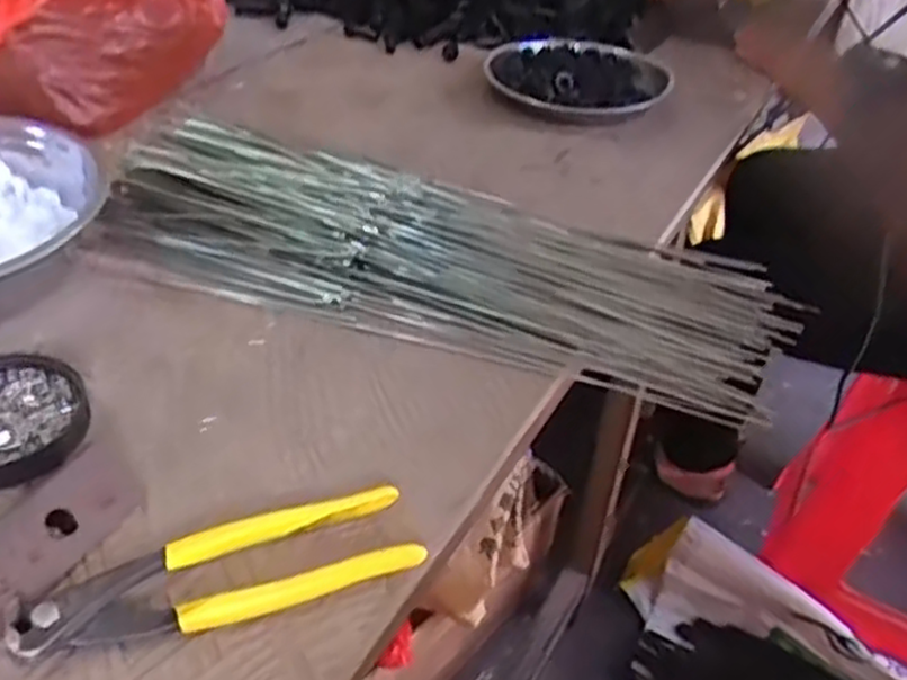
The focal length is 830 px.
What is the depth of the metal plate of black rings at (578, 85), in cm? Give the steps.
Edge pixels: (483, 67), (671, 90)
Actual span parallel to the image plane ≈ 19.3 cm
Span in pixels = √((671 − 483)² + (90 − 67)²) = 189 px
Depth = focal length × actual span / span in pixels = 830 × 19.3 / 189 = 84.8 cm
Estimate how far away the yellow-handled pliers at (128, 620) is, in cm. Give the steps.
Edge pixels: (15, 656), (413, 544)
Actual span parallel to the image plane ≈ 17.7 cm
Span in pixels = √((413 − 15)² + (656 − 544)²) = 413 px
Depth = focal length × actual span / span in pixels = 830 × 17.7 / 413 = 35.6 cm
